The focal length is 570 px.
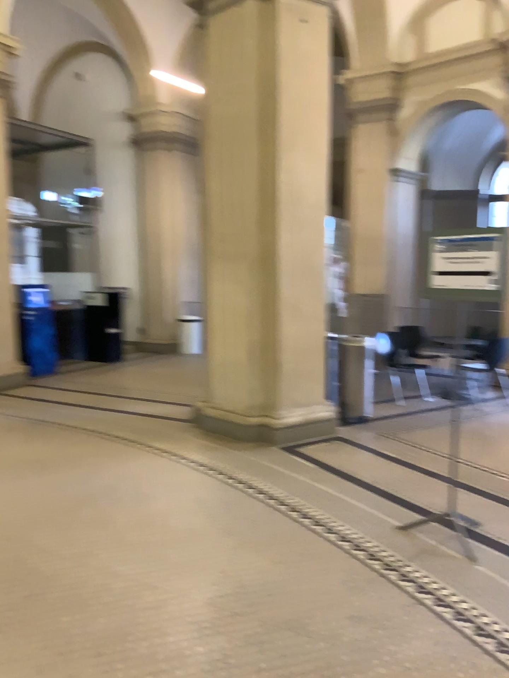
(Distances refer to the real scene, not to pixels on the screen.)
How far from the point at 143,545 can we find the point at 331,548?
3.52ft

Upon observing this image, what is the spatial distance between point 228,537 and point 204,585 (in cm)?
51

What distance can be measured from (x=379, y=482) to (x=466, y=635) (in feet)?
5.85

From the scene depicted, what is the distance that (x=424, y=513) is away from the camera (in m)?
3.68

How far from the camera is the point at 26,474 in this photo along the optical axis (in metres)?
4.37

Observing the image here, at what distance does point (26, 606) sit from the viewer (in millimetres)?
2670

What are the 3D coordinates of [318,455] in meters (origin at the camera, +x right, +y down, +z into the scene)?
(0.55, 1.06, 4.84)

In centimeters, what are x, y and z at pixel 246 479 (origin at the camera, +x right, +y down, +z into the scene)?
(-5, 112, 429)

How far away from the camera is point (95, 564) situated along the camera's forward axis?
304cm

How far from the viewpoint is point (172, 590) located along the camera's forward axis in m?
2.80

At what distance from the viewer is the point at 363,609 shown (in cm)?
265

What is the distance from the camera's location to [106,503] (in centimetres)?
384

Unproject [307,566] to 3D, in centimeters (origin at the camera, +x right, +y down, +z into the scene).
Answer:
(29, 125, 302)

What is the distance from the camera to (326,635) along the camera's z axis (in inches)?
97.0

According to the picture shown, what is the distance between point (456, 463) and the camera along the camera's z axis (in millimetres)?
4582
